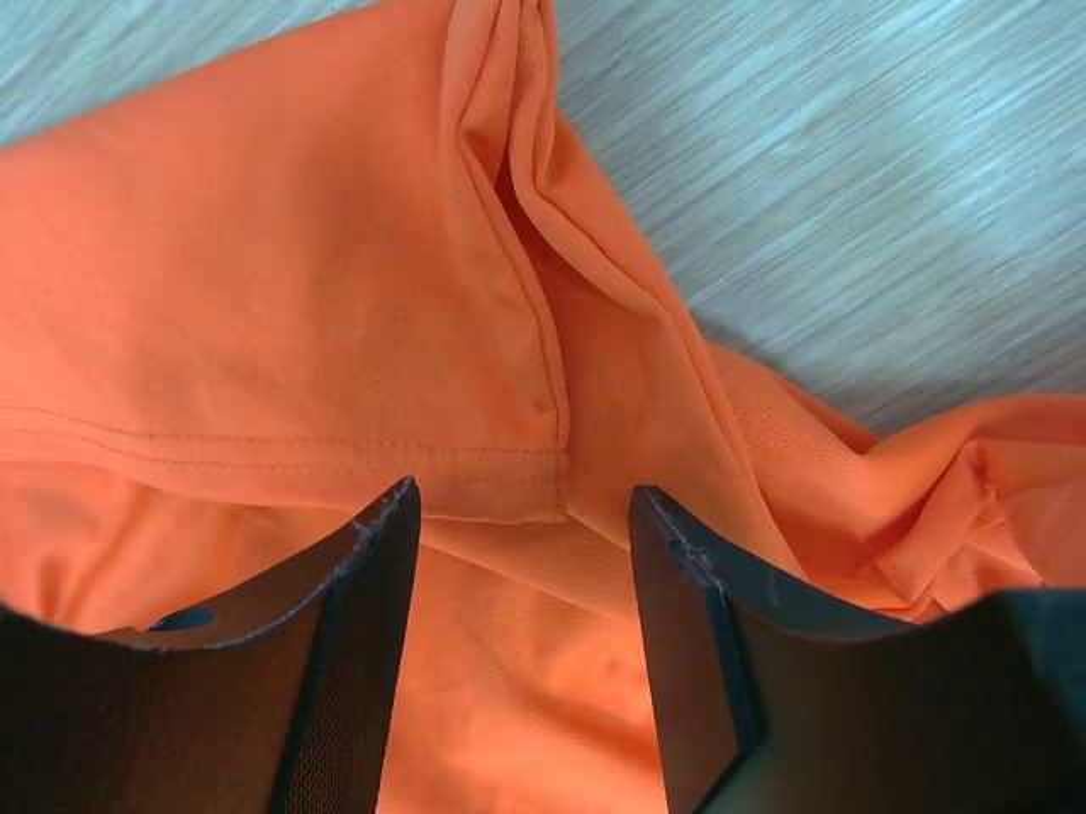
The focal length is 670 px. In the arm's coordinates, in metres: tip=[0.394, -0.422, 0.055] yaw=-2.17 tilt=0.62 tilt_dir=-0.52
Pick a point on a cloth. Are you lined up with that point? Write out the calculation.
Cloth: pixel (333, 263)
Spot straight below the gripper: (530, 486)
Error right in the picture ≈ -0.046 m
Error up in the picture ≈ 0.050 m
Picture right, in the arm's axes = (cos(yaw), sin(yaw)) = (cos(-2.17), sin(-2.17)) = (-0.564, -0.826)
Picture up, in the arm's axes = (-sin(yaw), cos(yaw)) = (0.826, -0.564)
Move = error right × picture right + error up × picture up = -0.046 × (-0.564, -0.826) + 0.050 × (0.826, -0.564) = (0.067, 0.010) m
New position = tip + move = (0.394, -0.422) + (0.067, 0.010) = (0.461, -0.412) m
Length of the move = √(0.067² + 0.010²) = 0.068 m
Lined up (within 0.02 m)? 0.068 ≥ 0.02, so no
